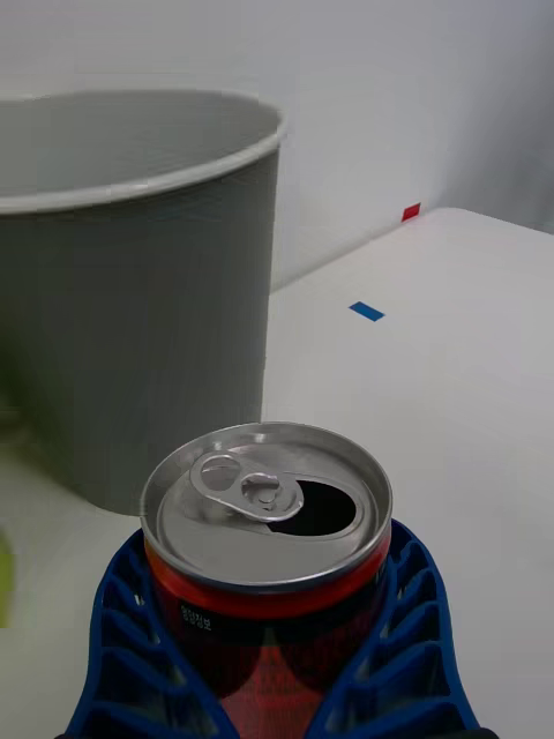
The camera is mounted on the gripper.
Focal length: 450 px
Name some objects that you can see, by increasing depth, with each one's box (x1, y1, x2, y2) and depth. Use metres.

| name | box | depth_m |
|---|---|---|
| gray trash bin | [0, 90, 283, 514] | 0.166 |
| blue tape piece | [350, 301, 384, 322] | 0.503 |

